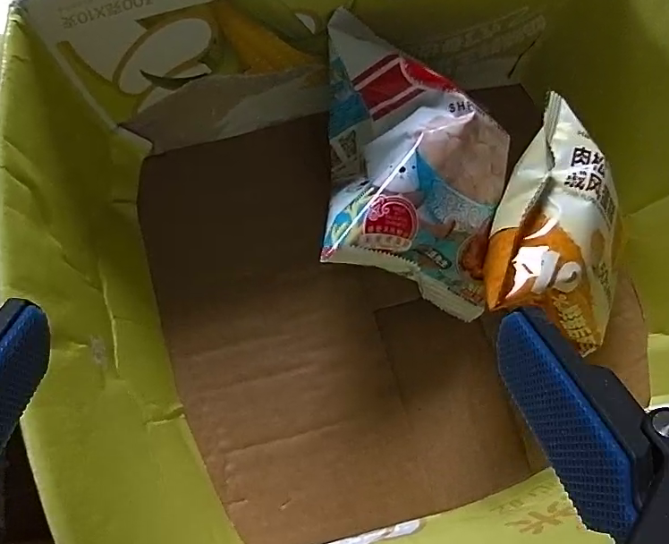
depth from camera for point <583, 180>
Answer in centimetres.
21.6 cm

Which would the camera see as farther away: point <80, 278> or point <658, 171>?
Point <658, 171>

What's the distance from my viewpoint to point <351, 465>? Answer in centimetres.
25.0 cm

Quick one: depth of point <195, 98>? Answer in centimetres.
25.3 cm

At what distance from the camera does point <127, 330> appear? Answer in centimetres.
22.5 cm

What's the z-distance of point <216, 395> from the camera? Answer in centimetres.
24.9 cm

